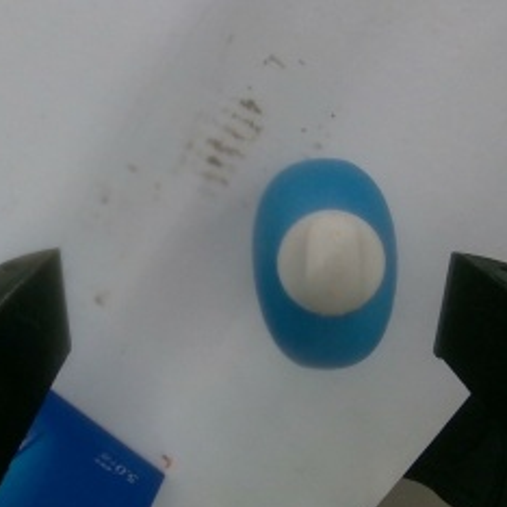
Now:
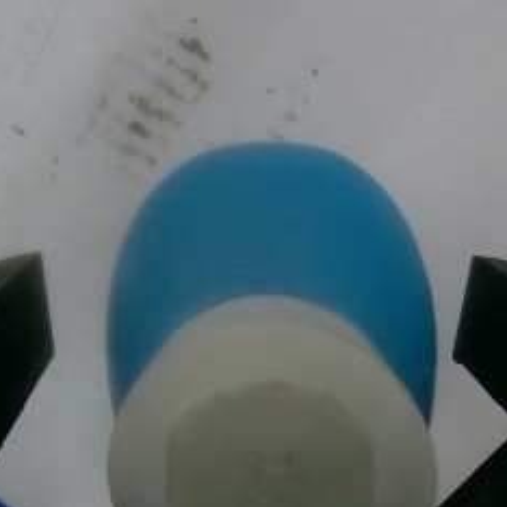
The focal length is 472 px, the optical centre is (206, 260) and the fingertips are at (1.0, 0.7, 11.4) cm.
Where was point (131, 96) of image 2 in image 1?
[208, 140]
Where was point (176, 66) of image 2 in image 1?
[239, 118]
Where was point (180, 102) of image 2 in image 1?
[243, 142]
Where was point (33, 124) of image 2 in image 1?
[141, 163]
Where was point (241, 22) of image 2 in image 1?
[281, 87]
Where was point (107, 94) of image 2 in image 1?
[192, 139]
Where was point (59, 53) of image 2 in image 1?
[159, 115]
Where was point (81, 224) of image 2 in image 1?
[177, 229]
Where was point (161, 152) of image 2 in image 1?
[231, 176]
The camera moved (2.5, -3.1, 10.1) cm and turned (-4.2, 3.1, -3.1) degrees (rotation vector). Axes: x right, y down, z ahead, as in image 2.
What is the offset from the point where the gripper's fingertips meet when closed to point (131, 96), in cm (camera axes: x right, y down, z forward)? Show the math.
Match in image 1: (208, 140)
Lens distortion: small
Without the rotation = (208, 140) rotated by (4.2, -3.1, 3.1) degrees = (190, 102)
Disparity in x = 190 - 131 = 59 px
Pixels from centre = 190 - 206 = -16 px
Depth = (focal length · move right - pixels from centre · move ahead) / disparity = (472 · 2.5 - (-16) · 10.1) / 59 = (1180 - (-161.6)) / 59 = 1341.6 / 59 = 22.7 cm
Right of the camera = (x - centre x) · depth / focal length = (131 - 206) · 22.7 / 472 = -3.6 cm
Down from the camera = (y - centre y) · depth / focal length = (96 - 260) · 22.7 / 472 = -7.9 cm
From the fingertips = (right, down, depth) - fingertips = (-3.6, -7.9, 22.7) - (1.0, 0.7, 11.4) = (-4.6, -8.6, 11.3) cm
Between the fingers? no
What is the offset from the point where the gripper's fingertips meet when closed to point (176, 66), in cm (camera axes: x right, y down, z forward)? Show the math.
Match in image 1: (239, 118)
Lens distortion: small
Without the rotation = (239, 118) rotated by (4.2, -3.1, 3.1) degrees = (223, 81)
Disparity in x = 223 - 176 = 47 px
Pixels from centre = 223 - 206 = 17 px
Depth = (focal length · move right - pixels from centre · move ahead) / disparity = (472 · 2.5 - 17 · 10.1) / 47 = (1180 - 171.7) / 47 = 1008.3 / 47 = 21.5 cm
Right of the camera = (x - centre x) · depth / focal length = (176 - 206) · 21.5 / 472 = -1.4 cm
Down from the camera = (y - centre y) · depth / focal length = (66 - 260) · 21.5 / 472 = -8.8 cm
From the fingertips = (right, down, depth) - fingertips = (-1.4, -8.8, 21.5) - (1.0, 0.7, 11.4) = (-2.4, -9.5, 10.1) cm
Between the fingers? no
